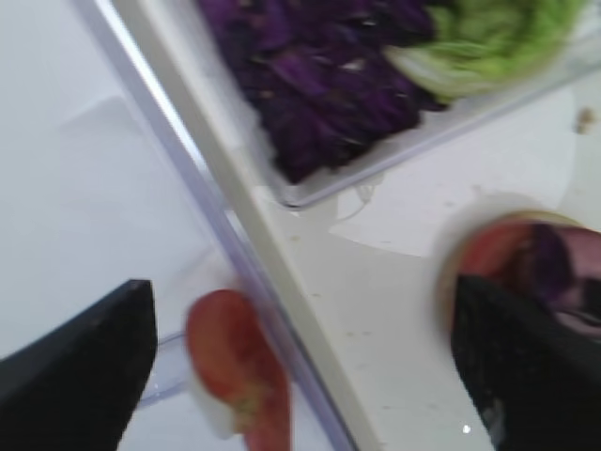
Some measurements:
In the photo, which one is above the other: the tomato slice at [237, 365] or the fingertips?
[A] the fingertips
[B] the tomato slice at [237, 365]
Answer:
A
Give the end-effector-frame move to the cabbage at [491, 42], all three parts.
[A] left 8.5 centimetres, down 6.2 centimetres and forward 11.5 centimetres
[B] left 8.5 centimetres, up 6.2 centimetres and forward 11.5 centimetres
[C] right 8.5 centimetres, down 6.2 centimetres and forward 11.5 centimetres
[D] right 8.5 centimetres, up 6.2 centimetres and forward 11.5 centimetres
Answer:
D
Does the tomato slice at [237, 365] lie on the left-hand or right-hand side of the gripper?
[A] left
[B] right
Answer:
A
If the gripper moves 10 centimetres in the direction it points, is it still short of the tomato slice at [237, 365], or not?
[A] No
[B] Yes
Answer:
A
